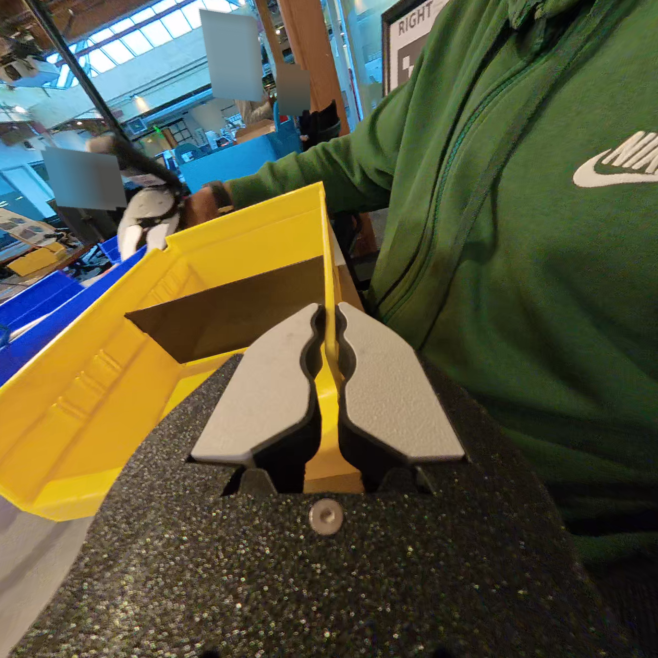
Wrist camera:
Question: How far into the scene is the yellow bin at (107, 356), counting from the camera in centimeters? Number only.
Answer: 22.9

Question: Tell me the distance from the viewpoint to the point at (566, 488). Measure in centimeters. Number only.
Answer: 20.3

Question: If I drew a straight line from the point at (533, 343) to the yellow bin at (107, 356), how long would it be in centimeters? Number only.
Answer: 32.0

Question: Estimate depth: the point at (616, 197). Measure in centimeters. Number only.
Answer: 13.3

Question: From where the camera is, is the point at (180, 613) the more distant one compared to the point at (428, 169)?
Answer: nope

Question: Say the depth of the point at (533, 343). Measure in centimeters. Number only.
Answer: 17.9

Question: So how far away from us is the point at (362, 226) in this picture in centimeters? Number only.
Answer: 180.9

